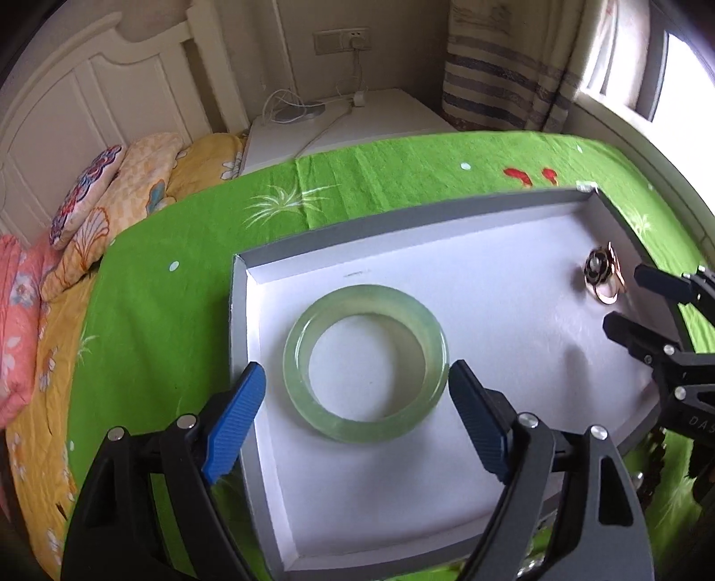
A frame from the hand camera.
Operator: Locate a grey-rimmed white box and estimate the distance from the camera (millimetres).
Robot: <239, 309>, 132 millimeters
Operator: How far from the camera would you say the surface at <564, 154> is (millimetres)?
Robot: 234 millimeters
Operator: How far does the camera sit from the white bedside table at <349, 121> (millimetres)?
Robot: 598 millimeters
Operator: How far is the surface at <166, 404> from me, looking through this camera (millimetres)?
Robot: 131 millimeters
